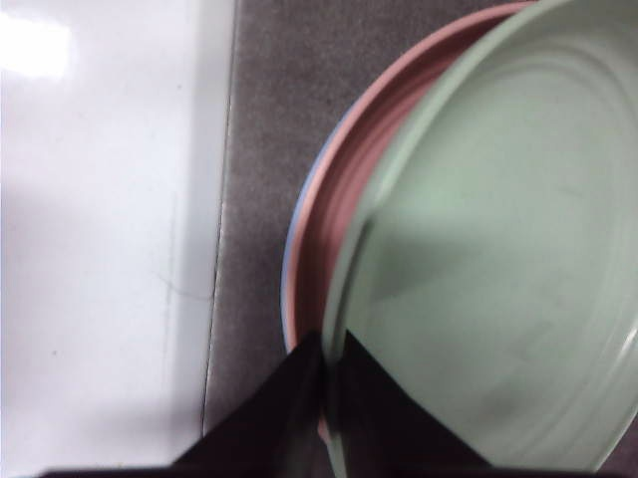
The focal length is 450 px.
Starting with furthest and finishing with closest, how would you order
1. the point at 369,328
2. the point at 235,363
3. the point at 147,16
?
the point at 235,363 > the point at 147,16 > the point at 369,328

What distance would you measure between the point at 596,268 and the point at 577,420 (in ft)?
0.213

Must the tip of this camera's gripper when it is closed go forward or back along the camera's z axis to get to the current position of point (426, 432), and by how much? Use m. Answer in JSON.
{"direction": "back", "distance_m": 0.050}

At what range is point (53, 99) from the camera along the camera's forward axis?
153 mm

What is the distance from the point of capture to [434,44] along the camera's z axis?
0.493 ft

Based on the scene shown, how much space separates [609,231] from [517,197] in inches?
2.06

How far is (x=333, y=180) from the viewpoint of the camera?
15.8 centimetres

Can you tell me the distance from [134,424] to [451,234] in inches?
5.58

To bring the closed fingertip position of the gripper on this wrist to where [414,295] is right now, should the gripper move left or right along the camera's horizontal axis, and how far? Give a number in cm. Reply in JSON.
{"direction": "right", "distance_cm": 2.7}

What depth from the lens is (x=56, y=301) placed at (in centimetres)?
16.3

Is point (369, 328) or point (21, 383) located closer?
point (369, 328)

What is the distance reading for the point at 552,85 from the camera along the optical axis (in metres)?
0.140

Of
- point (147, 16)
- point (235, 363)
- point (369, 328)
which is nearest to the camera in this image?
point (369, 328)

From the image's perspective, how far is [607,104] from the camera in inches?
6.03

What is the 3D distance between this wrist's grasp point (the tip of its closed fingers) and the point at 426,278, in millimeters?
41

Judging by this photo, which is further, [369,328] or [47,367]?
[47,367]

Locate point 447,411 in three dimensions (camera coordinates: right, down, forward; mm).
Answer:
(43, 62, 161)

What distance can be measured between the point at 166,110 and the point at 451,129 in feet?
0.331

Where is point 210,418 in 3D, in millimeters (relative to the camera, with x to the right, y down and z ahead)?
(-48, 75, 186)

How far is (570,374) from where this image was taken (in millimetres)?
185

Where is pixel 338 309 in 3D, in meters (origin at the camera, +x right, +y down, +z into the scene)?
(0.003, 0.017, 0.106)

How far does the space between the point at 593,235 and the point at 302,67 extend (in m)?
0.130

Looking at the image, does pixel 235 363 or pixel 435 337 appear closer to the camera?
pixel 435 337

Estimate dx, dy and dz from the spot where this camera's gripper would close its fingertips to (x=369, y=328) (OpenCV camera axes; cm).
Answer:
(1.2, -0.2, 1.4)

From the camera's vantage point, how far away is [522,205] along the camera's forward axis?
6.11 inches

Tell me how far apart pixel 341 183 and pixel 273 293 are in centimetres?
5.6

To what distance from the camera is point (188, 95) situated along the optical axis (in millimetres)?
165
